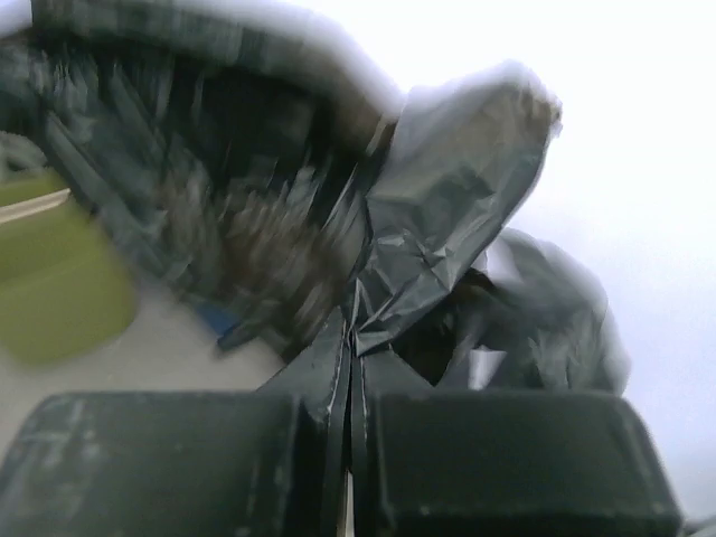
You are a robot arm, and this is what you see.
Compute the depth of point column 195, row 411 in camera coordinates. Roughly is fine.
Answer:
33 mm
Is distance camera to point column 144, row 333 smaller than 1000 mm? Yes or no?
Answer:
yes
For the log: distance between point column 638, row 68 and point column 401, row 509? Roughly is fine.
Answer:
525 mm
At what distance from the camera does point column 662, row 417 appear? Roughly is fine.
Answer:
619 mm
Report the depth value at point column 611, row 60. Roughly is fine.
Answer:
435 mm
Which lies at a shorter distance from the camera: point column 638, row 68 or point column 436, row 49?
Answer:
point column 638, row 68
how far apart point column 436, row 49 and point column 611, row 60
Roughly is fine.
Answer:
190 mm
Depth to point column 401, row 509, please. Roughly is fine.
Answer:
31 mm
